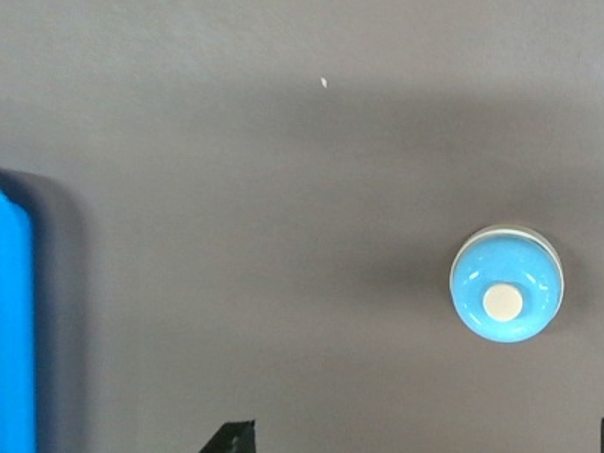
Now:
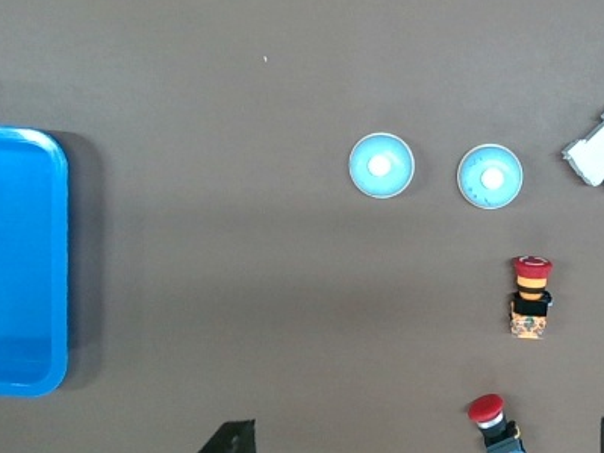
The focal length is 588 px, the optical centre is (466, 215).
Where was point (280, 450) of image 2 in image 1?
out of view
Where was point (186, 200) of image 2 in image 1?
[198, 295]
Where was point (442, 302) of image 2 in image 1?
out of view
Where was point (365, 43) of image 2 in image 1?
[498, 64]
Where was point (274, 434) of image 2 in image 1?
out of view
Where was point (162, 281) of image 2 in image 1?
[163, 404]
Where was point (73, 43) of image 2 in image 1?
[40, 38]
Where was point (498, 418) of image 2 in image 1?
out of view
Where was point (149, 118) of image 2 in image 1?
[146, 165]
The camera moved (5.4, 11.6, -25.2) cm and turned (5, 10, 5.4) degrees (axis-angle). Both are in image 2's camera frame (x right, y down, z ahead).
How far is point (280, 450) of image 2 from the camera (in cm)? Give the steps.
In image 1: out of view, so can't triangulate
Depth ≈ 61.5 cm
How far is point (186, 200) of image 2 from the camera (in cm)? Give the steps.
In image 1: (198, 295)
Lens distortion: small
With the camera's turn undone = (198, 295) rotated by (-5, -10, -5.4) degrees = (68, 393)
Parallax in y = 393 - 200 = 193 px
Pixels from centre = 393 - 215 = 178 px
Depth = (focal length × move down - pixels from centre × move ahead) / parallax = (588 × 11.6 - 178 × (-25.2)) / 193 = (6820.8 - (-4485.6)) / 193 = 11306.4 / 193 = 58.6 cm
